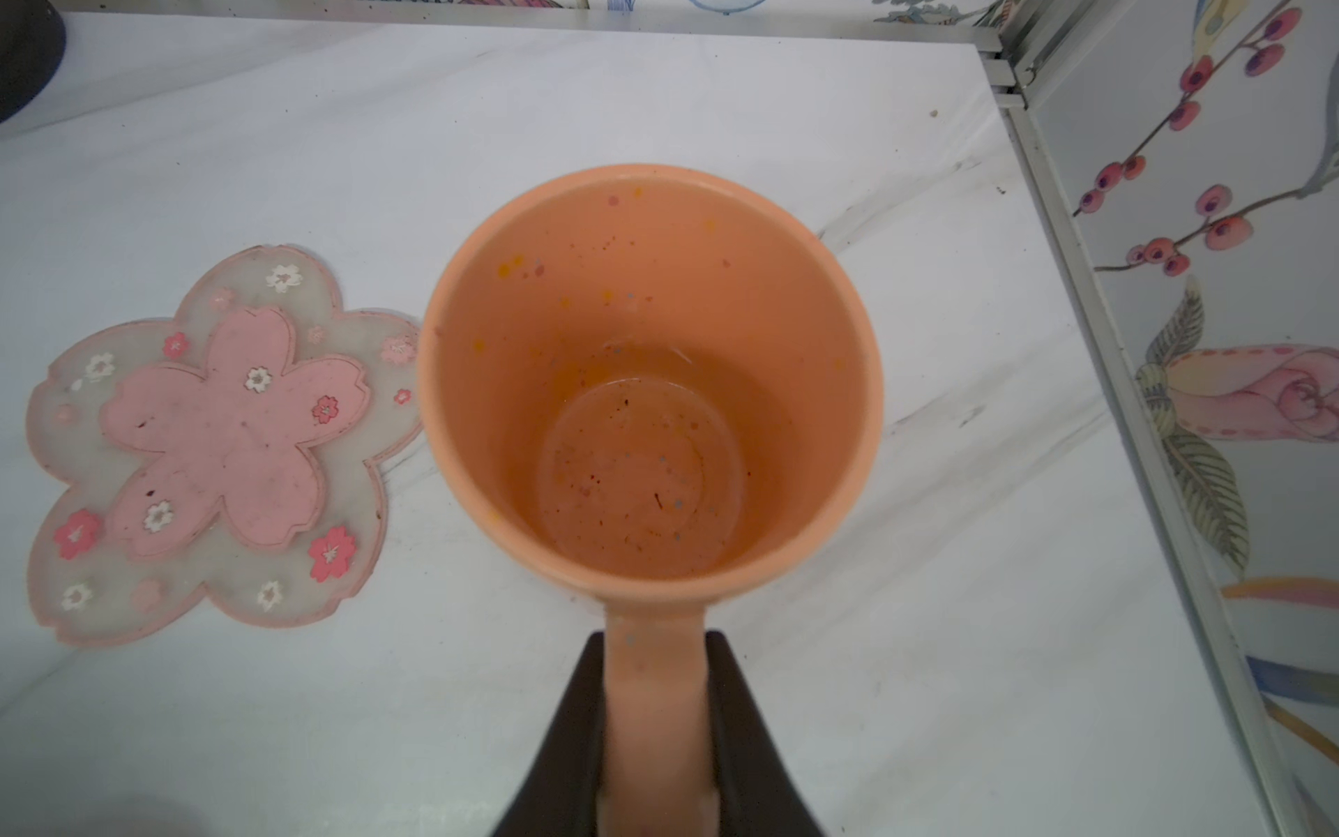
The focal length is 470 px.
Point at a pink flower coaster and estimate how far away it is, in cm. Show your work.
Position in the image: (216, 425)
Edge pixels: (217, 265), (227, 612)
Size in the image = √((227 − 217)² + (612 − 265)²) = 347 px
Real size ≈ 14.0 cm
Distance = focal length × real size ÷ size in the image = 470 × 14.0 ÷ 347 = 19.0 cm
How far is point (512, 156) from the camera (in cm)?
24.3
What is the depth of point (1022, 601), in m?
0.191
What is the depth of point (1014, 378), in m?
0.223
